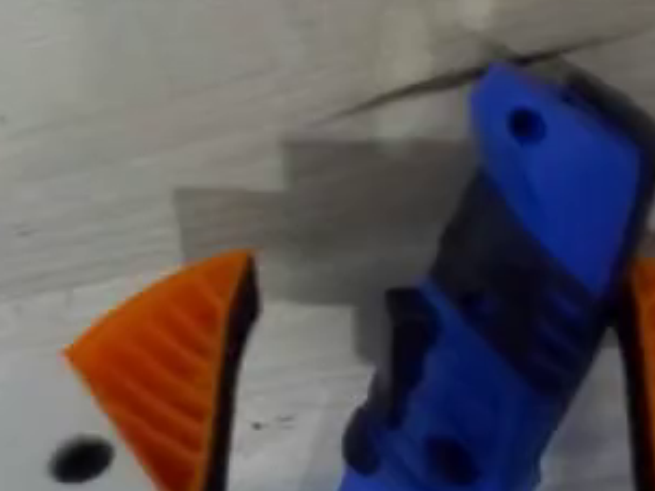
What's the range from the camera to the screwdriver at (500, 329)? Around 16.4 centimetres.
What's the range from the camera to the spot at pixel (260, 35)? Around 17.9 centimetres.
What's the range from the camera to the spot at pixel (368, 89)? Around 18.0 centimetres.
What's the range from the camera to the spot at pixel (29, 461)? Around 11.8 centimetres.
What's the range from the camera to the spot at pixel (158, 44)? Around 18.4 centimetres.
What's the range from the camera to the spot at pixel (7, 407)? Around 12.8 centimetres.
